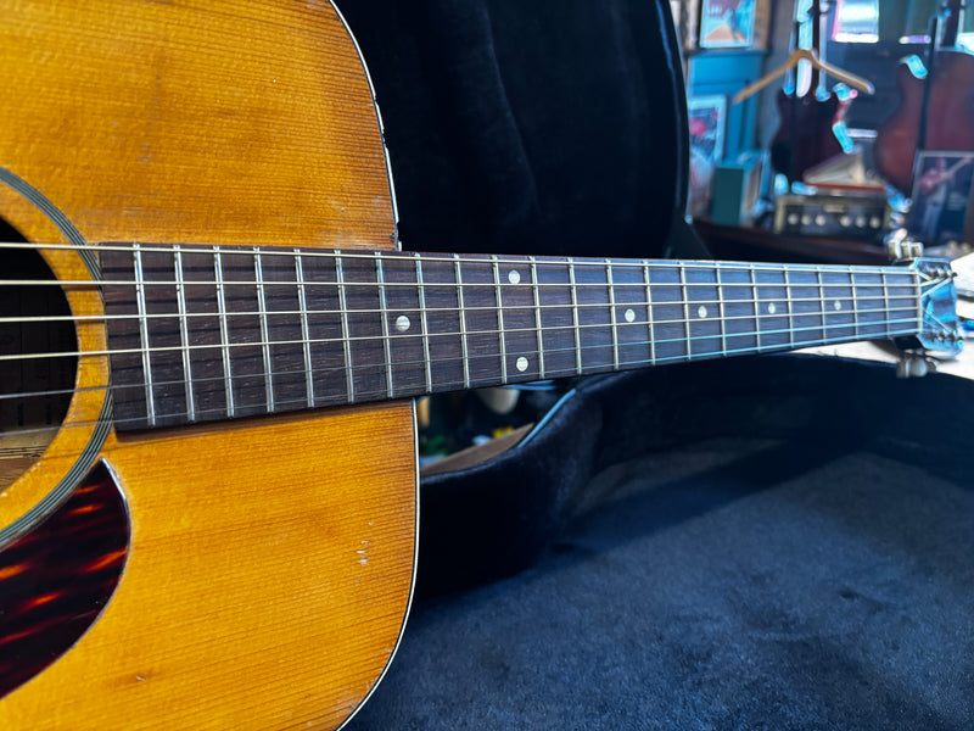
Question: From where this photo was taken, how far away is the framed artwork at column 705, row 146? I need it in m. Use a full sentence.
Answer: From the viewpoint of this photo, the framed artwork at column 705, row 146 is 2.58 meters away.

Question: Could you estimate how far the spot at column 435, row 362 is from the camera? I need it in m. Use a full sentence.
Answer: The photo places the spot at column 435, row 362 at a depth of 1.06 meters.

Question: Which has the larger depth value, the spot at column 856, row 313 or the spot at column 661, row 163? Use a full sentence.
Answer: Of the spot at column 856, row 313 and the spot at column 661, row 163, the more distant from the viewpoint is the spot at column 661, row 163.

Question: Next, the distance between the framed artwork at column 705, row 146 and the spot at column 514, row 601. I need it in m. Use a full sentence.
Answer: The distance from the framed artwork at column 705, row 146 to the spot at column 514, row 601 is 1.80 meters.

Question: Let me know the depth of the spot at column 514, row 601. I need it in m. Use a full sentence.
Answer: The range from the camera to the spot at column 514, row 601 is 1.28 meters.

